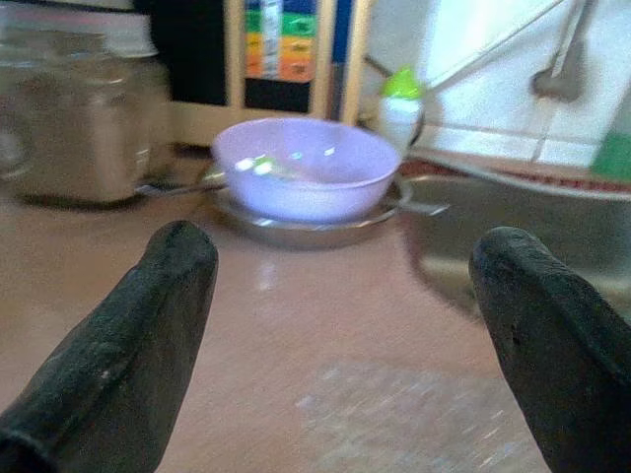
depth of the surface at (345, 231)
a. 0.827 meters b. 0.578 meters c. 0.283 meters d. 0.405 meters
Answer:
c. 0.283 meters
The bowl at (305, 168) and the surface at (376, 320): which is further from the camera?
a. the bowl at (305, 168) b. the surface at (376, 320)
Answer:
a. the bowl at (305, 168)
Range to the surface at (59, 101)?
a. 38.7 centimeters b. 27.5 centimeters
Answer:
b. 27.5 centimeters
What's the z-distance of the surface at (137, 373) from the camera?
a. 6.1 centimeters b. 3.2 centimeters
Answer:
a. 6.1 centimeters
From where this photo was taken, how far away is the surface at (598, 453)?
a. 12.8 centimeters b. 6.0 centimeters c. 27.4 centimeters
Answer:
b. 6.0 centimeters
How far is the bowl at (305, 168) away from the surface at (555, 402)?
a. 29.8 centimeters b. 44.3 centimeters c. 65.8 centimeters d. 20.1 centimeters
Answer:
a. 29.8 centimeters
